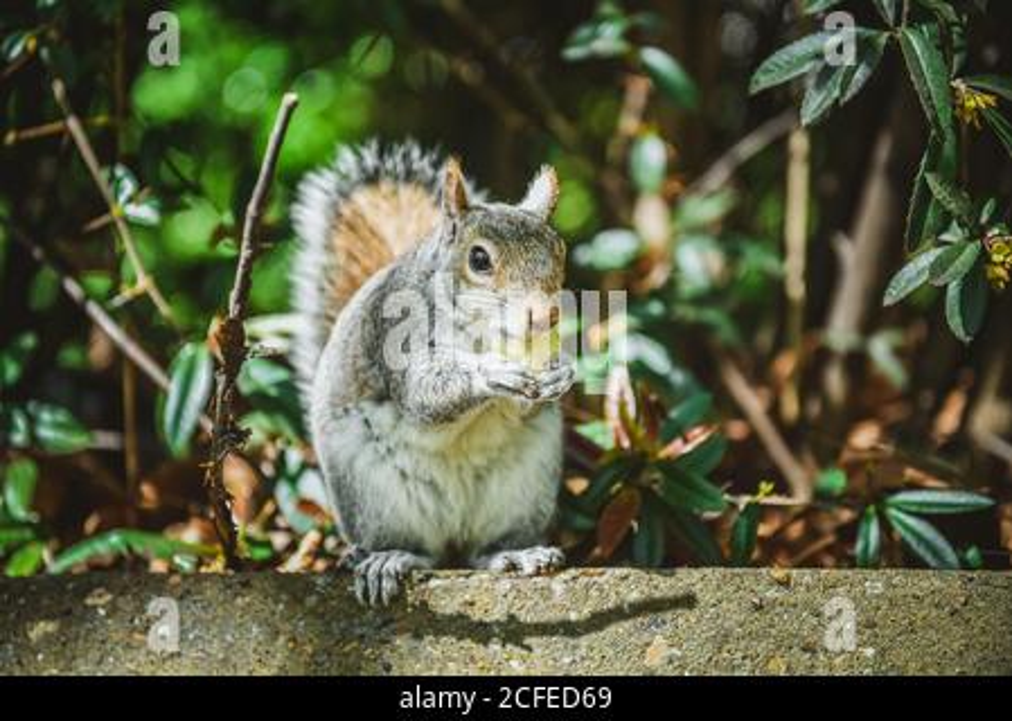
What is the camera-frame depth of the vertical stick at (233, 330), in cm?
98.1
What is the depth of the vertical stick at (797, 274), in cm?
140.8
